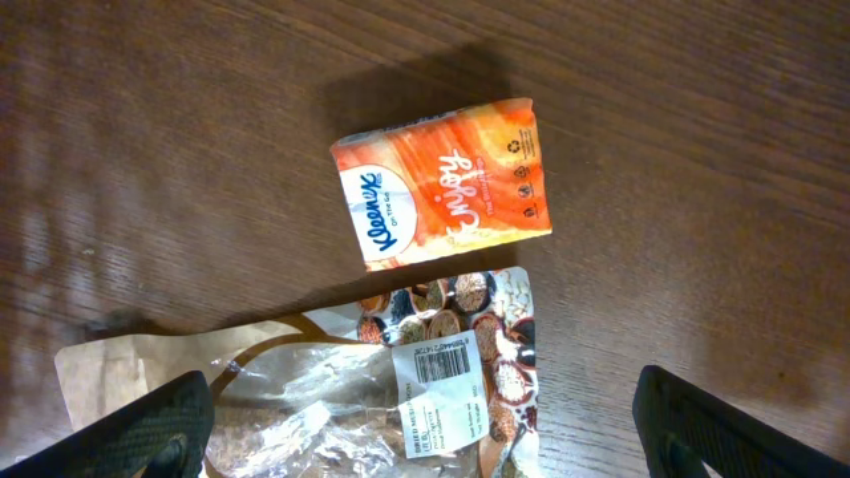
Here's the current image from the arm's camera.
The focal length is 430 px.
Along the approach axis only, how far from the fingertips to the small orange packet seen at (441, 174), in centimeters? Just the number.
8.2
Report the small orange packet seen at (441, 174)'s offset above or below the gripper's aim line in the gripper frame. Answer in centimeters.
up 2.4
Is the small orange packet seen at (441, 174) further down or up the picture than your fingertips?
up
